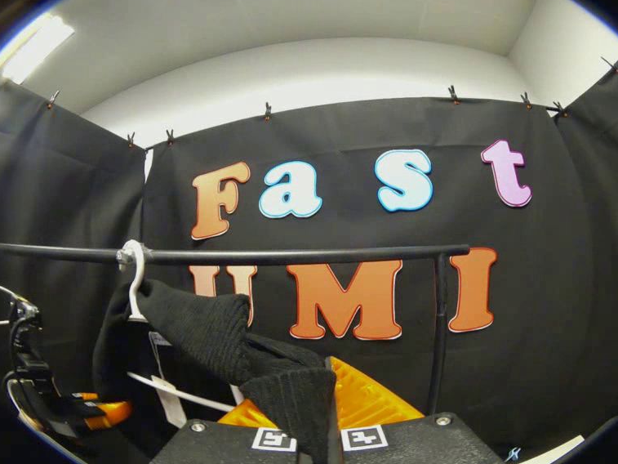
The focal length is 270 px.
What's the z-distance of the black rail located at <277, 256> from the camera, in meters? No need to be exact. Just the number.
0.30

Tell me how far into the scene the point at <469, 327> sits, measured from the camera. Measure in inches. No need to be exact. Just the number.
27

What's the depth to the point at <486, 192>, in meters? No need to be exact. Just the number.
0.75

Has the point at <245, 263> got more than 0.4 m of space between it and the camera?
no

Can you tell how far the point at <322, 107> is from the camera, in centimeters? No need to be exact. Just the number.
100

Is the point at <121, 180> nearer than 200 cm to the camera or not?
yes

